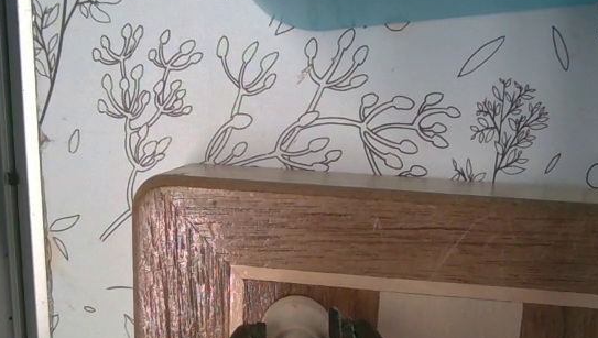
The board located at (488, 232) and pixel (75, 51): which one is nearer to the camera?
It looks like the board located at (488, 232) is nearer.
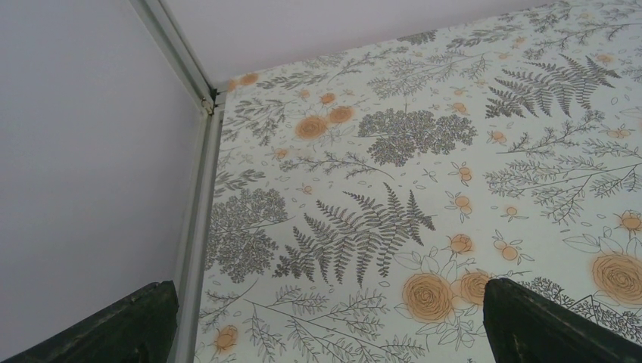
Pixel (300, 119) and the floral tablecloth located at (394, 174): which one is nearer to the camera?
It looks like the floral tablecloth located at (394, 174) is nearer.
